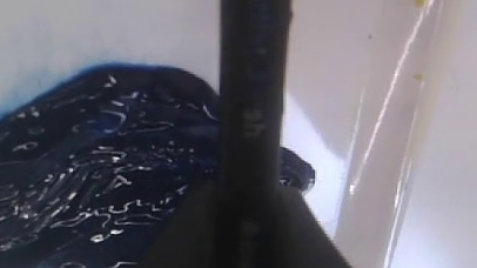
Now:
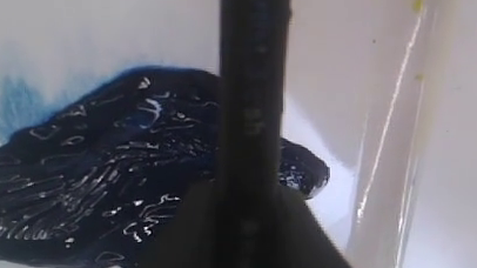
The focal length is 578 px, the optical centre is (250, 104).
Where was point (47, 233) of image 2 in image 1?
[1, 244]
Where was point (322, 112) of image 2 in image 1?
[310, 113]
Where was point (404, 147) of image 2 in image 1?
[397, 149]
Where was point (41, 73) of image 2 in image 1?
out of view
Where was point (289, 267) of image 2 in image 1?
on the gripper
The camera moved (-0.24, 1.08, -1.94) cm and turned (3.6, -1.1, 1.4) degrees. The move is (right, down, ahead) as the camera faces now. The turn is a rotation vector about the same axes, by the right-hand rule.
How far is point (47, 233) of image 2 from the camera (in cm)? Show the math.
Same point in image 1: (1, 244)
Lens distortion: small
Without the rotation = (1, 244) rotated by (-3.6, 1.1, -1.4) degrees = (14, 288)
Shift in y = 288 − 233 = 55 px
Pixels from centre = 288 − 104 = 184 px
Depth = (focal length × move down − pixels from centre × move ahead) ÷ shift = (578 × 1.08 − 184 × (-1.94)) ÷ 55 = (624.24 − (-356.96)) ÷ 55 = 981.2 ÷ 55 = 17.8 cm
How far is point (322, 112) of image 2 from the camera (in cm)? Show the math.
Same point in image 1: (310, 113)
Lens distortion: small
Without the rotation = (310, 113) rotated by (-3.6, 1.1, -1.4) degrees = (322, 148)
Shift in y = 148 − 112 = 36 px
Pixels from centre = 148 − 104 = 44 px
Depth = (focal length × move down − pixels from centre × move ahead) ÷ shift = (578 × 1.08 − 44 × (-1.94)) ÷ 36 = (624.24 − (-85.36)) ÷ 36 = 709.6 ÷ 36 = 19.7 cm
